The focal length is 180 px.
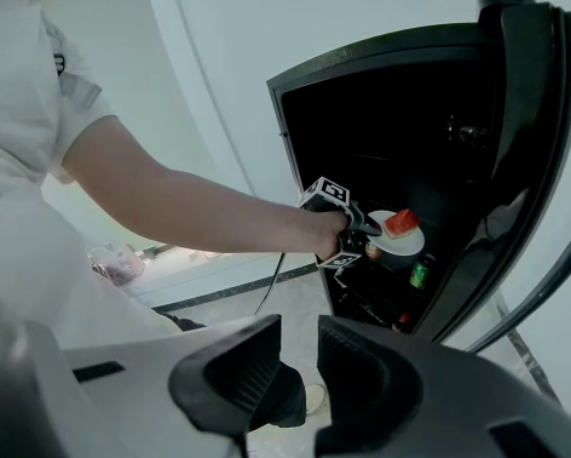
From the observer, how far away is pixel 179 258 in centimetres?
119.1

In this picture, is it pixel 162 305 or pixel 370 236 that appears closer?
pixel 370 236

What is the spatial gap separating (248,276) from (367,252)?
0.82m

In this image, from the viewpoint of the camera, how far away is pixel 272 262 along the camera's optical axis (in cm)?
113.8

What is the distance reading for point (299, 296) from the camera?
1133mm

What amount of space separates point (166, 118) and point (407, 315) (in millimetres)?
1212

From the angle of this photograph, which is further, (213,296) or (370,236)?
(213,296)

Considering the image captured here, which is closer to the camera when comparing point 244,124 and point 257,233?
point 257,233

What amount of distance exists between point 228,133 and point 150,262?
121.7 centimetres

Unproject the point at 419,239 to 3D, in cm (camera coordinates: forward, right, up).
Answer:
(35.6, 30.6, -2.4)

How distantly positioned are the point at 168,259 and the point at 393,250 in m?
1.41

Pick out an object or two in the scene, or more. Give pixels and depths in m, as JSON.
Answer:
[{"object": "green can", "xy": [420, 274], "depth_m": 0.432}, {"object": "red watermelon wedge", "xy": [403, 222], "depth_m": 0.372}]

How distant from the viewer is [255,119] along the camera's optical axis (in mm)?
670

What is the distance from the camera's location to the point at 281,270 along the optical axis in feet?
3.93

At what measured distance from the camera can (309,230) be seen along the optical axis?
0.26 metres

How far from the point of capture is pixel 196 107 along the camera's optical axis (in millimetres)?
618

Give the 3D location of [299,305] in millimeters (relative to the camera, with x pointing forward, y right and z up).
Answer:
(1081, 81, -478)

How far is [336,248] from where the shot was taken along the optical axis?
29.1cm
